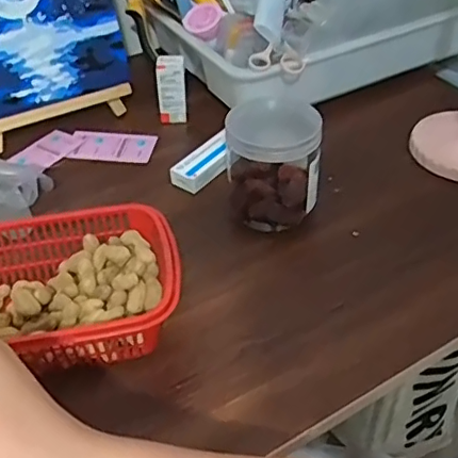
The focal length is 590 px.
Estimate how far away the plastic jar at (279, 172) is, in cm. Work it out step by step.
Opposite edges: (273, 97), (273, 232)
Actual size ~ 12.5 cm
Apparent size = 232 - 97 = 135 px
Distance = focal length * actual size / apparent size = 590 * 12.5 / 135 = 54.6 cm
